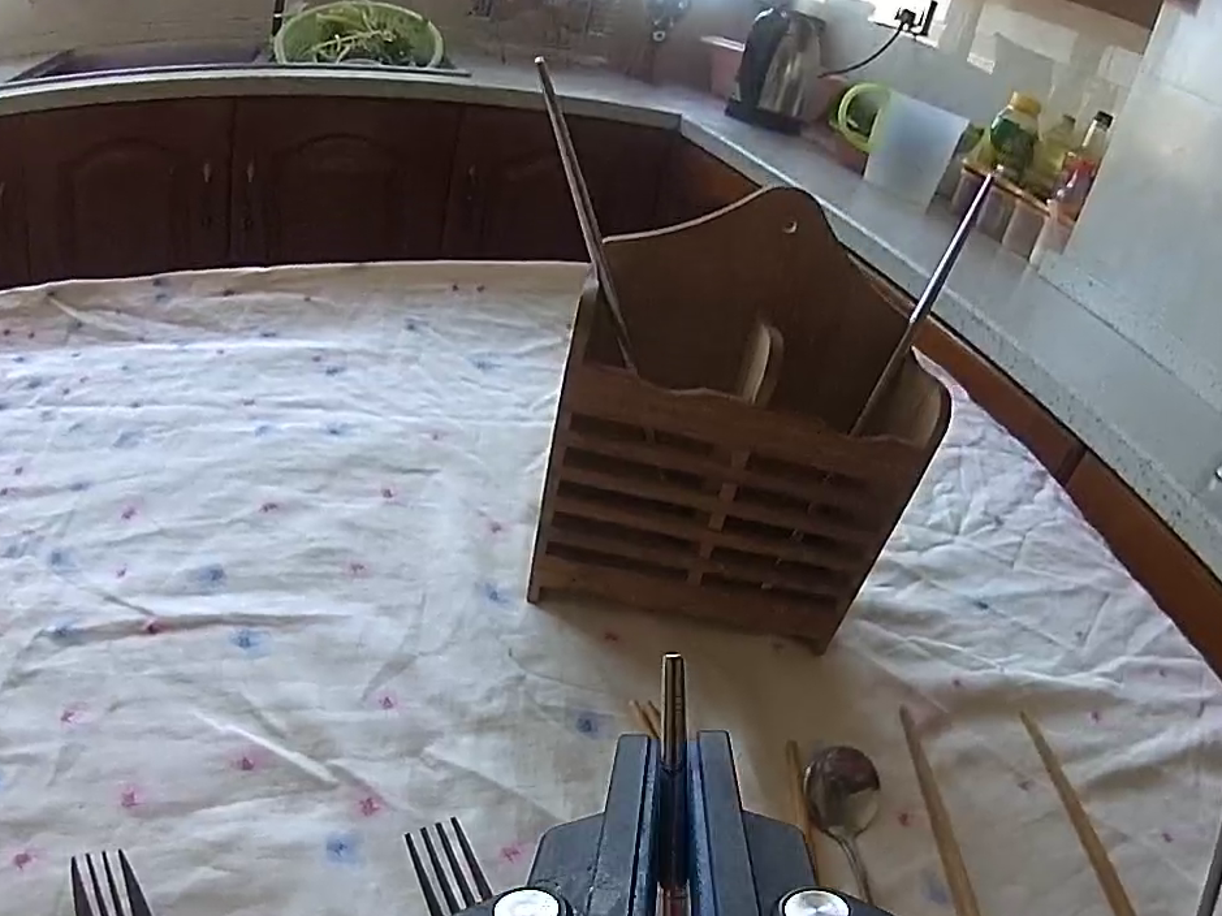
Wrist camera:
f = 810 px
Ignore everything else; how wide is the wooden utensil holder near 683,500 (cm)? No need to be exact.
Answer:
It's about 15 centimeters across.
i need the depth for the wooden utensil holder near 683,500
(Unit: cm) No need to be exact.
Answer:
That's 32 centimeters.
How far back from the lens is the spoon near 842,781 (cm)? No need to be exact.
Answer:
30 centimeters or so.
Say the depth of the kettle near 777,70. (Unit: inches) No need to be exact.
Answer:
The camera is 49 inches from the kettle near 777,70.
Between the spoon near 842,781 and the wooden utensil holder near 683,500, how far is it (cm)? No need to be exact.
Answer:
Best guess: 13 centimeters.
